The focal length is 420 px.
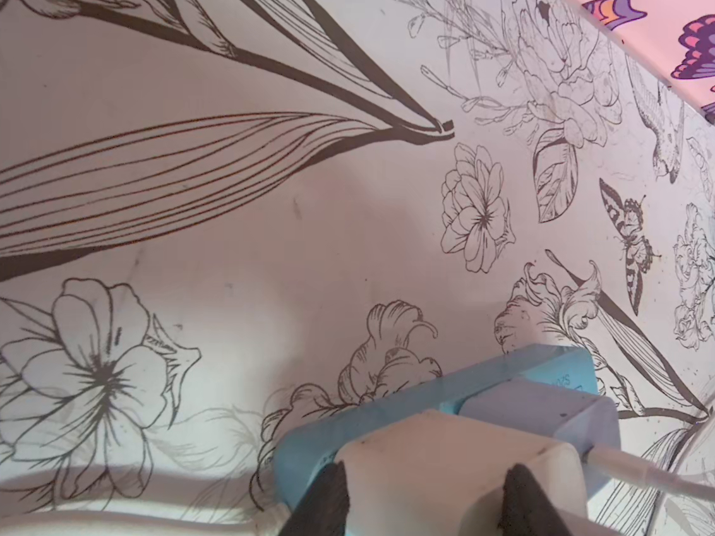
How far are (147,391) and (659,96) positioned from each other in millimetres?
436

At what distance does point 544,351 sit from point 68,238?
0.654 ft

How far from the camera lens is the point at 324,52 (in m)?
0.19

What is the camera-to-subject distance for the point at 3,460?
131 millimetres

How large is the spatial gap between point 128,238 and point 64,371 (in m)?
0.04

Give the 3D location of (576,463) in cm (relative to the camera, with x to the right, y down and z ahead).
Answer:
(5.9, 4.9, 10.7)

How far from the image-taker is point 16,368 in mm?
133

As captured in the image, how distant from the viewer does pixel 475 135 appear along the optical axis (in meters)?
0.23

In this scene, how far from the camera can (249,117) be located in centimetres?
16.9

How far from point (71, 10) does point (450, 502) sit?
17.3cm

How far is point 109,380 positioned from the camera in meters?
0.14

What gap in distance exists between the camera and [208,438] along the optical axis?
15.3 cm

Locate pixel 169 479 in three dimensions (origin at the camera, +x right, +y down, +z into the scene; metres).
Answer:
(-0.057, 0.062, 0.147)

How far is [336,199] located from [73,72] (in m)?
0.09

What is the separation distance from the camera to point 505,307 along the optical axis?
8.82 inches

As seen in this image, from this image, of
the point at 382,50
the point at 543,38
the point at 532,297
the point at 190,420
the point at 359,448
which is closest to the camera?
the point at 359,448

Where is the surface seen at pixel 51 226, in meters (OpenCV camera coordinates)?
(-0.087, -0.012, 0.139)

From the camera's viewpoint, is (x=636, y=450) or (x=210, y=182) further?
(x=636, y=450)

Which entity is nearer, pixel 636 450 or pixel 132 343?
pixel 132 343

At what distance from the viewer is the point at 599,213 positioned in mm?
278

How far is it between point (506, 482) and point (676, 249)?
35.2 centimetres

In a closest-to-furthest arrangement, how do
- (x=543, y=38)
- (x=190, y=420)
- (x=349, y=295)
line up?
(x=190, y=420)
(x=349, y=295)
(x=543, y=38)

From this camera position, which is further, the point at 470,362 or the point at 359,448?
the point at 470,362
